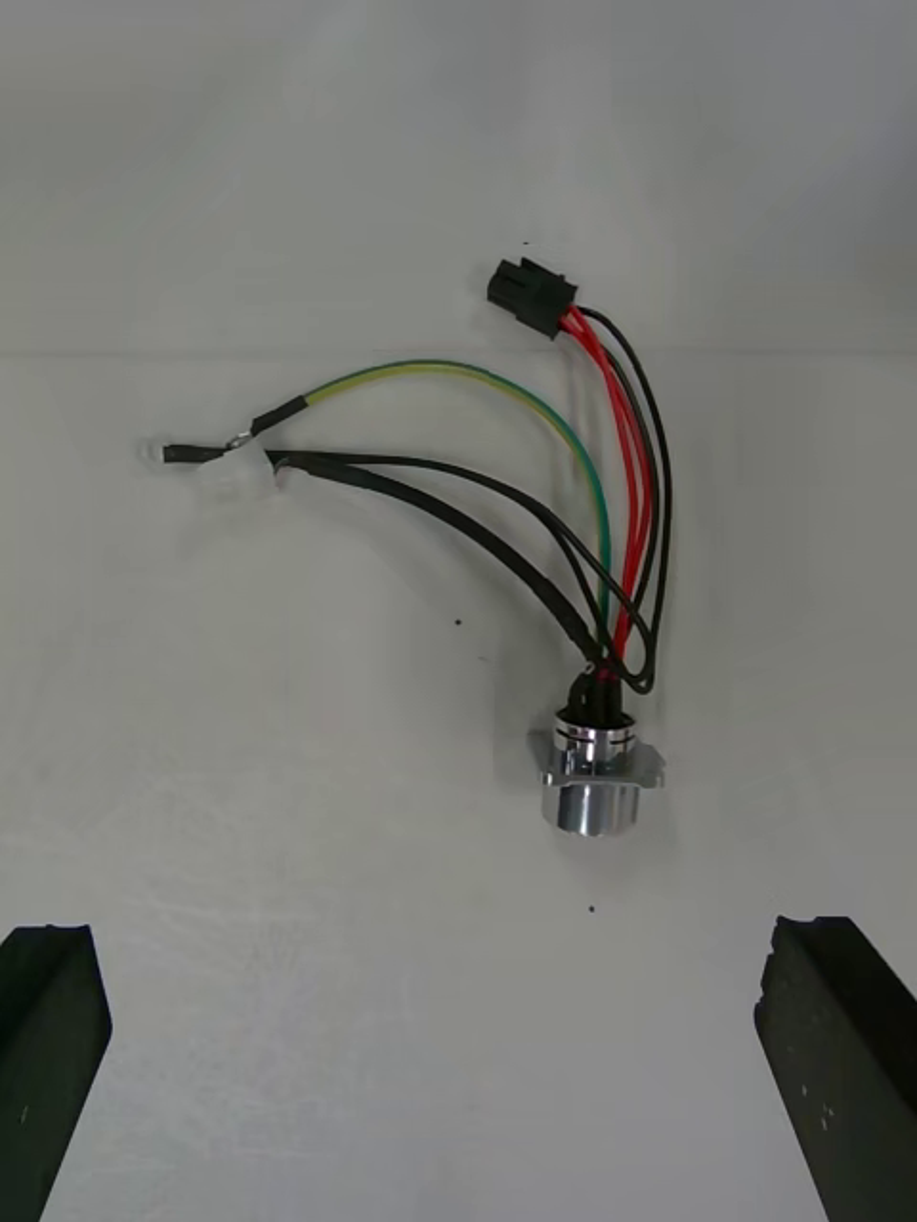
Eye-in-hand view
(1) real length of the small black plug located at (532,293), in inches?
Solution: 1.0
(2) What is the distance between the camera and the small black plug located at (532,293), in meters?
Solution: 0.223
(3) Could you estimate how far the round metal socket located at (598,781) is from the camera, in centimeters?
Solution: 19.4
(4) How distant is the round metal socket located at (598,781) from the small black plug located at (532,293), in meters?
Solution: 0.143
